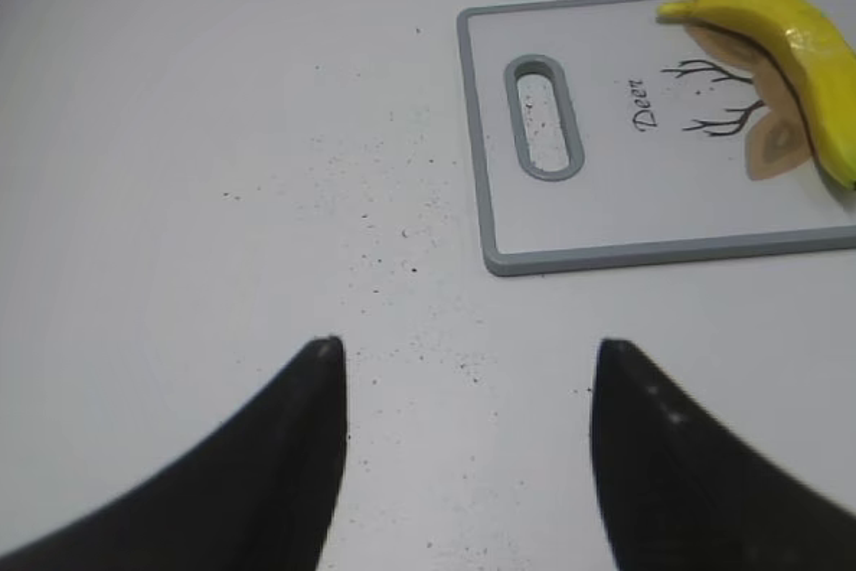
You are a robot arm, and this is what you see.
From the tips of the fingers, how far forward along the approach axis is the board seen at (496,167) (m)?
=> Roughly 0.301 meters
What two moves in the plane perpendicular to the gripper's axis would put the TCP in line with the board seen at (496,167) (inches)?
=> Right 0.8 inches, then down 2.2 inches
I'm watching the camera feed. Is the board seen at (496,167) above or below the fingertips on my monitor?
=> Above
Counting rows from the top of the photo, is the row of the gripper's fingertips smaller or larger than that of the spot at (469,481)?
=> Smaller
